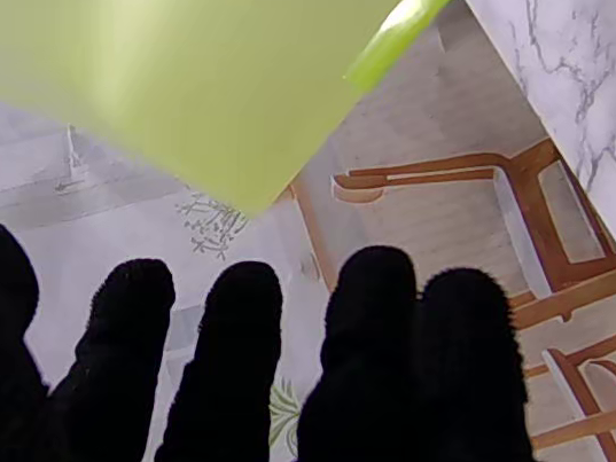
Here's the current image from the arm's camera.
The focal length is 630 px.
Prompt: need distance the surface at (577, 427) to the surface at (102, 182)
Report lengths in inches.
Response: About 18.4 inches.

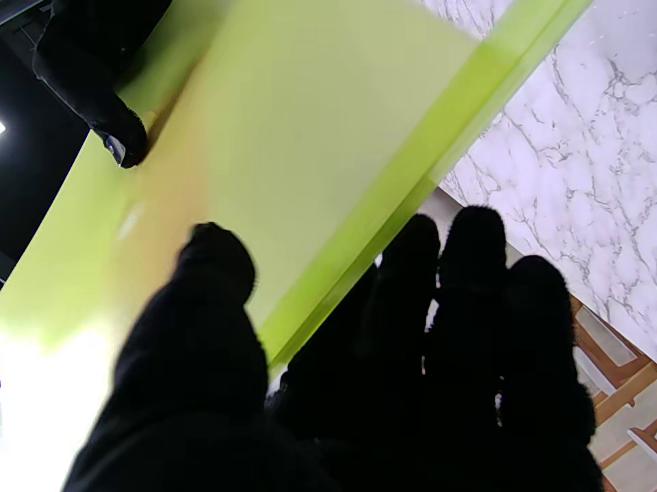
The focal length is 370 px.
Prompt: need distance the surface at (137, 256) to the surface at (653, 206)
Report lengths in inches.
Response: About 13.9 inches.

